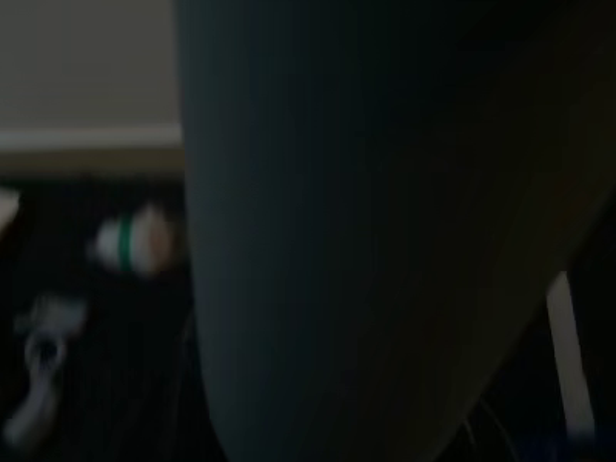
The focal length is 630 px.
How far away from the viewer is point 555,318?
70.6 centimetres

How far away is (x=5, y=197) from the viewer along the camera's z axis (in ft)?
2.537

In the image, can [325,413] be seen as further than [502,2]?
Yes

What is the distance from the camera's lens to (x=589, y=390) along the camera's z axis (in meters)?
0.666

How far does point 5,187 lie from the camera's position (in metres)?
0.811

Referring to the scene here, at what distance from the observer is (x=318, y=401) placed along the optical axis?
0.197ft

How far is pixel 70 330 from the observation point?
0.705 m

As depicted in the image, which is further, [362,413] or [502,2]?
[362,413]

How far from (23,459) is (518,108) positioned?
731 millimetres

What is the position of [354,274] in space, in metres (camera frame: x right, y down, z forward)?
(0.004, 0.004, 0.052)

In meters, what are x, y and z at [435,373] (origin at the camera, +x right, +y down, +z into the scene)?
(0.012, 0.013, 0.058)

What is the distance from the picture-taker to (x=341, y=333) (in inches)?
2.17

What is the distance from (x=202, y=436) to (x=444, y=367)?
0.027m

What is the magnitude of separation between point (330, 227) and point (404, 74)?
1.3 centimetres

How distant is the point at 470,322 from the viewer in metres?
0.055

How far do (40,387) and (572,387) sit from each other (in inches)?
22.37

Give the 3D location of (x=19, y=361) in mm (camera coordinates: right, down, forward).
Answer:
(-330, 149, 689)

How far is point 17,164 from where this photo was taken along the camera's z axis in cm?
80.2

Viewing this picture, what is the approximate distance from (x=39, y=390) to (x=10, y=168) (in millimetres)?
315
